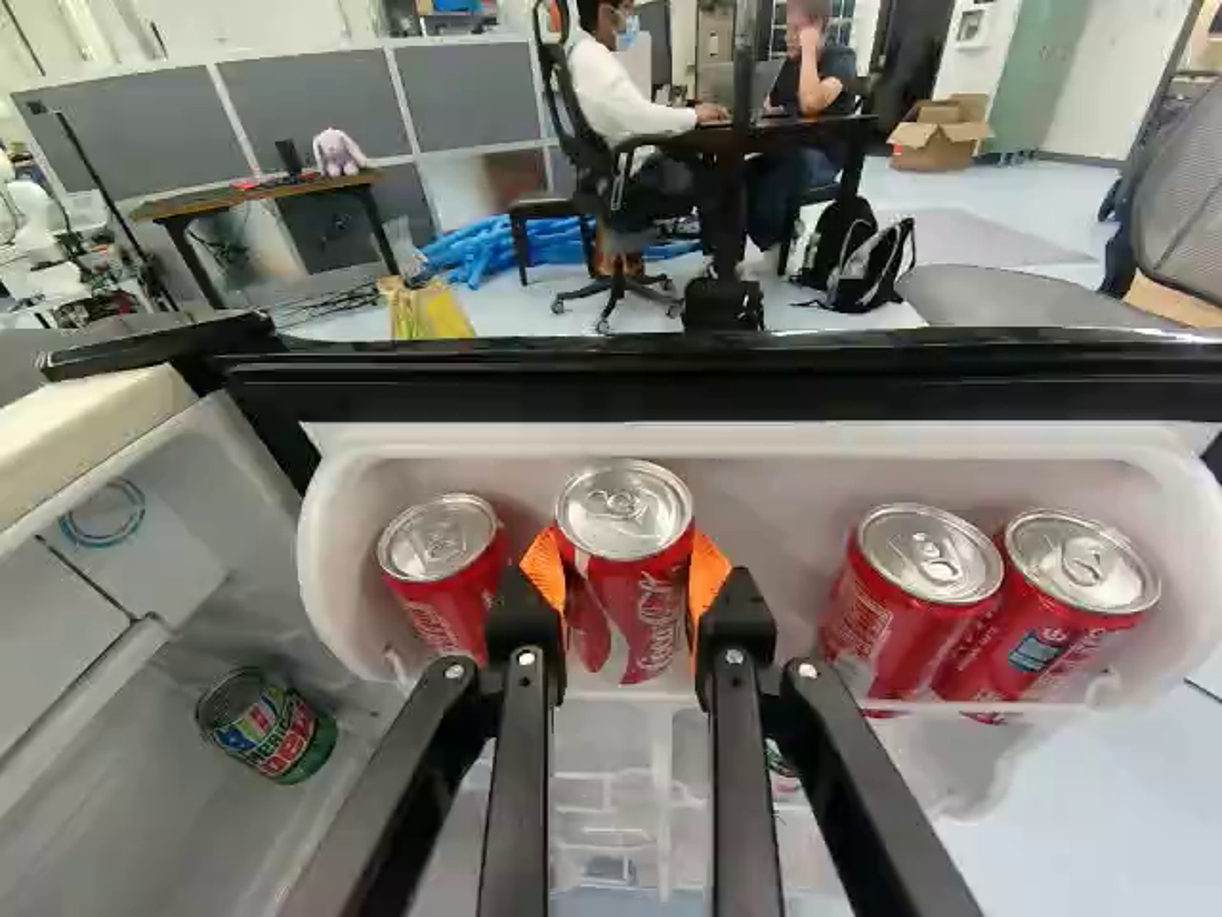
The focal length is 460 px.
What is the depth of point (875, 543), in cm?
19.6
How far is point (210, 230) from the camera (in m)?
2.42
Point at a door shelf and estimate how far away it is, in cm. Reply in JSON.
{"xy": [781, 478], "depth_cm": 20.7}
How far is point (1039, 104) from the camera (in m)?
5.04
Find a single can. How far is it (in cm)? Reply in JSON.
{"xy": [443, 572], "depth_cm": 19.6}
